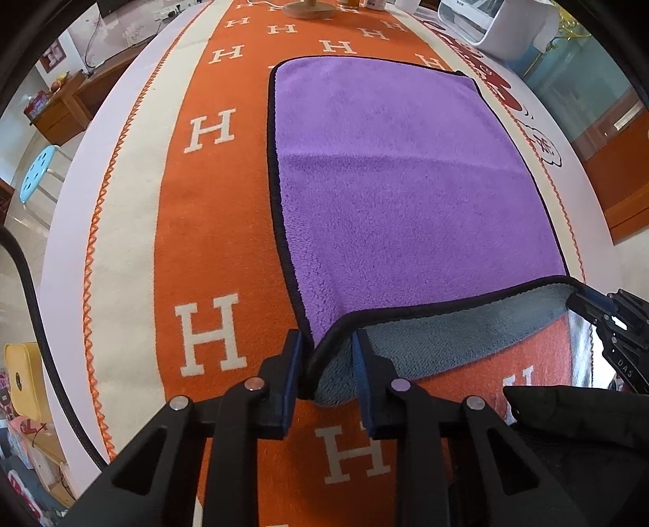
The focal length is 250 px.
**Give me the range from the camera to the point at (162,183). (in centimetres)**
I'd estimate 16.2 cm.

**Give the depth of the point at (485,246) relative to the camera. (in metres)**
The depth is 0.168 m.

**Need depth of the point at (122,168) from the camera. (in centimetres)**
Roughly 16.2 cm from the viewpoint.

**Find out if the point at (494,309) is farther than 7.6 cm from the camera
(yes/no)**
Yes.

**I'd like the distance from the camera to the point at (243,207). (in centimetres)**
Depth: 16.2 cm.

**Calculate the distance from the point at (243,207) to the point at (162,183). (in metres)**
Around 0.080 m, point to point.

